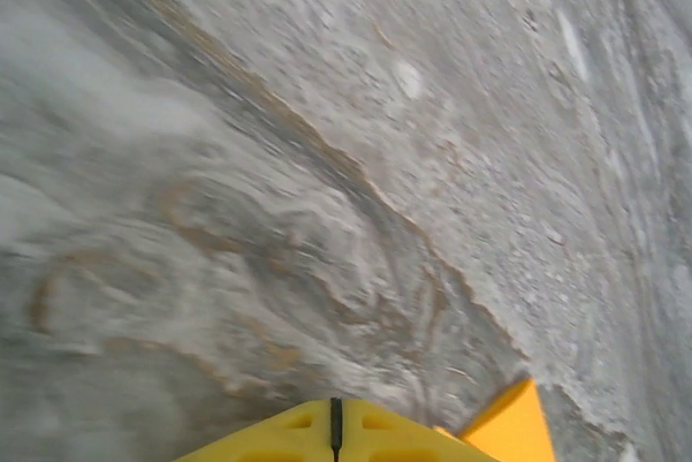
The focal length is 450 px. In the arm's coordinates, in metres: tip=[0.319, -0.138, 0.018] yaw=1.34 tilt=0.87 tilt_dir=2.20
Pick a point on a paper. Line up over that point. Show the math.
Paper: at (519, 442)
Where the gripper would land: (318, 423)
Error right in the picture: about 0.075 m
Error up in the picture: about -0.014 m
Picture right, in the arm's axes = (cos(yaw), sin(yaw)) = (cos(1.34), sin(1.34)) = (0.229, 0.973)
Picture up, in the arm's axes = (-sin(yaw), cos(yaw)) = (-0.973, 0.229)
Move = error right * picture right + error up * picture up = 0.075 * (0.229, 0.973) + (-0.014) * (-0.973, 0.229) = (0.031, 0.070) m
Target = tip + move = (0.319, -0.138) + (0.031, 0.070) = (0.350, -0.068) m
Distance to move = sqrt(0.031^2 + 0.070^2) = 0.077 m
Lined up to begin with (within 0.02 m)? 0.077 >= 0.02, so no
